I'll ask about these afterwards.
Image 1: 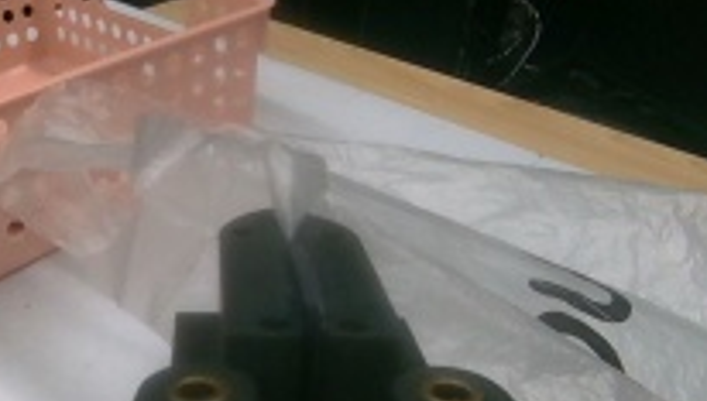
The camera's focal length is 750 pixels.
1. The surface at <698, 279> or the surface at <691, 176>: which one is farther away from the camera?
the surface at <691, 176>
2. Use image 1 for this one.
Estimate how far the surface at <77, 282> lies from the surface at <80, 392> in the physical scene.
about 6 centimetres
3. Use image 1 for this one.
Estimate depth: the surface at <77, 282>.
about 30 centimetres
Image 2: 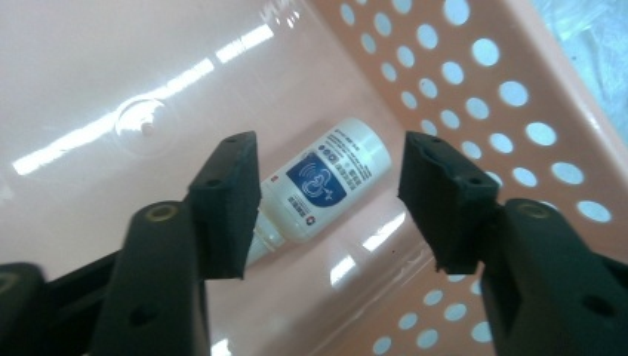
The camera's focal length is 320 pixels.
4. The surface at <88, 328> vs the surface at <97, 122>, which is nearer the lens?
the surface at <88, 328>
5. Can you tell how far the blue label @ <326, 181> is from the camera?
about 14 centimetres
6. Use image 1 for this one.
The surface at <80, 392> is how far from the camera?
about 25 centimetres
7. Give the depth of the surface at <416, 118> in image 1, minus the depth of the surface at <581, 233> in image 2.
35 centimetres
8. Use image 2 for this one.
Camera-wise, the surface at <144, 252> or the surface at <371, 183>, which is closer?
the surface at <144, 252>
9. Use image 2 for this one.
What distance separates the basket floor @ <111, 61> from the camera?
about 14 centimetres
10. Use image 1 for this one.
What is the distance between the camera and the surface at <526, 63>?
about 200 centimetres
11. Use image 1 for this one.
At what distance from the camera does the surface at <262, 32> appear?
about 37 centimetres
